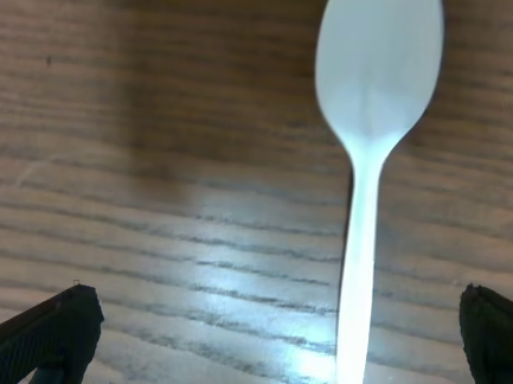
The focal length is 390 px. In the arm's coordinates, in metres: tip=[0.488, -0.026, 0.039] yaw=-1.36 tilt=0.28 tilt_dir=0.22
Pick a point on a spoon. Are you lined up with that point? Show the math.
Spoon: at (378, 70)
Spot straight below the gripper: (272, 239)
Error right in the image ≈ 0.033 m
Error up in the image ≈ 0.060 m
Image right, in the arm's axes = (cos(yaw), sin(yaw)) = (cos(-1.36), sin(-1.36)) = (0.209, -0.978)
Image up, in the arm's axes = (-sin(yaw), cos(yaw)) = (0.978, 0.209)
Move = error right * image right + error up * image up = 0.033 * (0.209, -0.978) + 0.060 * (0.978, 0.209) = (0.066, -0.020) m
Goal = tip + move = (0.488, -0.026) + (0.066, -0.020) = (0.554, -0.046) m
Length of the move = sqrt(0.066^2 + (-0.020)^2) = 0.069 m
Lined up (within 0.02 m)? 0.069 >= 0.02, so no
